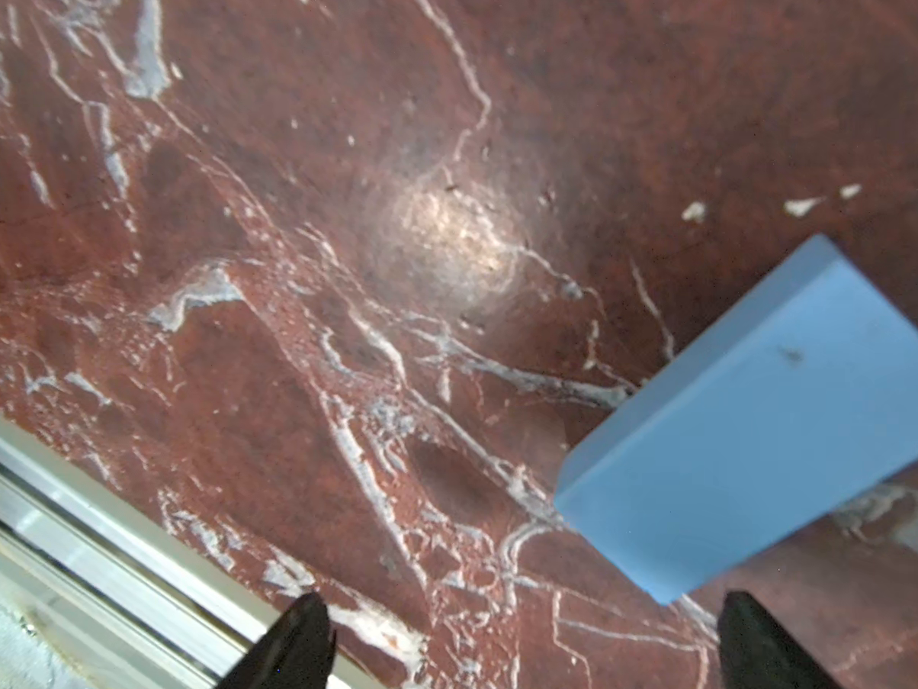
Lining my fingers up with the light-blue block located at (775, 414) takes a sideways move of 0.037 m to the right.
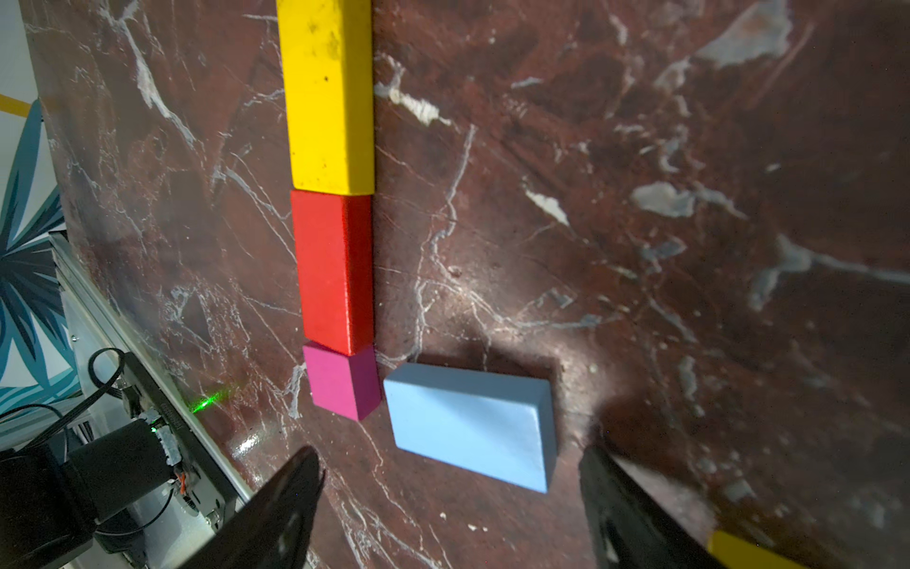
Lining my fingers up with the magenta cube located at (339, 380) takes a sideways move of 0.047 m to the left.
